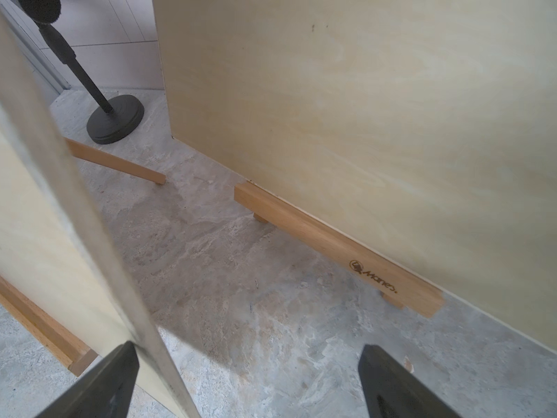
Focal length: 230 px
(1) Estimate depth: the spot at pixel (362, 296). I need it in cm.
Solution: It's about 24.0 cm away.
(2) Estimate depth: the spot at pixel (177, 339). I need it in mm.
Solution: About 232 mm from the camera.
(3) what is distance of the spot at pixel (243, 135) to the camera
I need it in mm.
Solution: It's roughly 237 mm from the lens.
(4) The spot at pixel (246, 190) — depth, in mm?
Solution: The spot at pixel (246, 190) sits about 245 mm away.
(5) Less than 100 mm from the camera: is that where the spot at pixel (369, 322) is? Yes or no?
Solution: No
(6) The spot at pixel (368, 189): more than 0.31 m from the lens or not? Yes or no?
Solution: No
